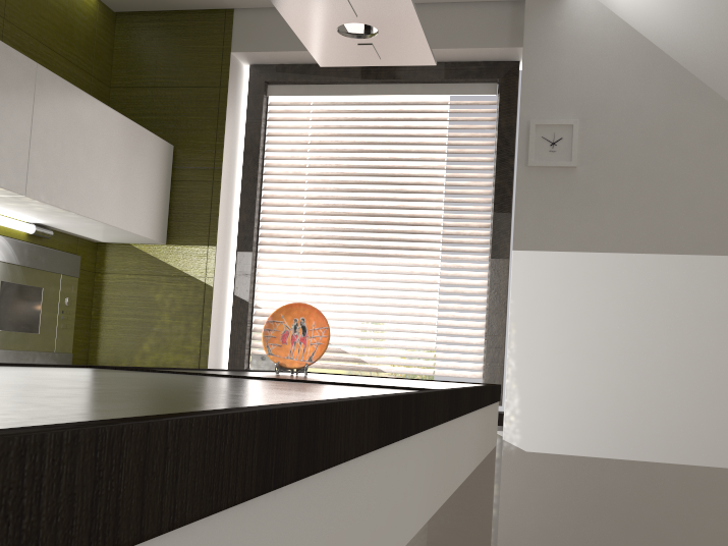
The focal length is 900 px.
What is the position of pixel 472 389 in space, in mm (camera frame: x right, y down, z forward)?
(233, 250, 1927)

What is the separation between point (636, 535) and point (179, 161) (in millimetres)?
2386

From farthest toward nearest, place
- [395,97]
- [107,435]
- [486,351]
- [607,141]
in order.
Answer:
1. [395,97]
2. [486,351]
3. [607,141]
4. [107,435]

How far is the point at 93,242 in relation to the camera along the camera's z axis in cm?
393

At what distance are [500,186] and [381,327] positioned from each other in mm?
773

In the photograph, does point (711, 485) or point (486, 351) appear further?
point (486, 351)

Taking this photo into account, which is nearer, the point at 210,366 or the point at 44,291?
the point at 44,291

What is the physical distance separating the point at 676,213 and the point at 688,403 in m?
0.70

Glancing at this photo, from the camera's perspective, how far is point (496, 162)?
12.4 feet

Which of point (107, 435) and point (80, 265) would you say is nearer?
point (107, 435)

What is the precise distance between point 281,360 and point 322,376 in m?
0.14

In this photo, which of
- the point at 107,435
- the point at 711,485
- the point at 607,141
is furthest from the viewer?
the point at 607,141

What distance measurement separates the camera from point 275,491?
0.59m

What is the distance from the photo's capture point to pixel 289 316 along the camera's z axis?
2.40m

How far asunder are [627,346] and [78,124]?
213 cm

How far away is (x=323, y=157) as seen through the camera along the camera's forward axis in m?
4.00

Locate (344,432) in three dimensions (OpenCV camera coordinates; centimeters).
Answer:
(-2, 14, 76)

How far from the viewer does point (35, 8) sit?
345 centimetres

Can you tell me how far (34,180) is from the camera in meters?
2.89

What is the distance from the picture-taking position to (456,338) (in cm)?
379

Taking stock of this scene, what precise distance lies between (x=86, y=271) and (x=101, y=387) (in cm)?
321

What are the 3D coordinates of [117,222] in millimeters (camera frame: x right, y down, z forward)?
(-942, -192, 3444)

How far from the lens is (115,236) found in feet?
12.2
